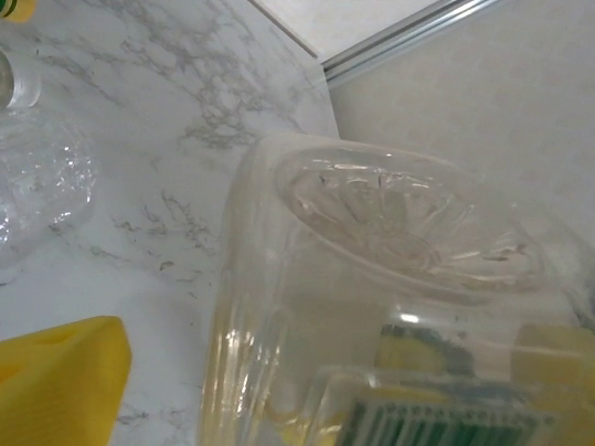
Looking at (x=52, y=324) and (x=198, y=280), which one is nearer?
(x=52, y=324)

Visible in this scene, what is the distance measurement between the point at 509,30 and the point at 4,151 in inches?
27.89

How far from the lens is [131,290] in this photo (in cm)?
30.7

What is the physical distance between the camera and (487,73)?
0.678 meters

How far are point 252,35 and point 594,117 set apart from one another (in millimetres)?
497

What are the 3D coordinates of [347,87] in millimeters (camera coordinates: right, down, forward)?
(96, -261, 820)

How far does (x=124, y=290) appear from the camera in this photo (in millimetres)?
302

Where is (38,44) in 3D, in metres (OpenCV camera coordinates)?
(-0.180, -0.124, 0.299)

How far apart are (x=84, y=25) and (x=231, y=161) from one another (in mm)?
177

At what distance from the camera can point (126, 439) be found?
10.76 inches

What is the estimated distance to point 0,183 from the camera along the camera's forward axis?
0.833 ft

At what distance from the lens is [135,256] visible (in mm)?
318

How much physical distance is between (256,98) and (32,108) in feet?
0.973

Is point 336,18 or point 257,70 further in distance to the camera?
point 336,18

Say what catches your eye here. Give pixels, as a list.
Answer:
- clear bottle (394, 220)

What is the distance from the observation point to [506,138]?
0.653 meters

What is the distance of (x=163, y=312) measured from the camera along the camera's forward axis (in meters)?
0.326

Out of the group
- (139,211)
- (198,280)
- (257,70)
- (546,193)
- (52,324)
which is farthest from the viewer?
(546,193)
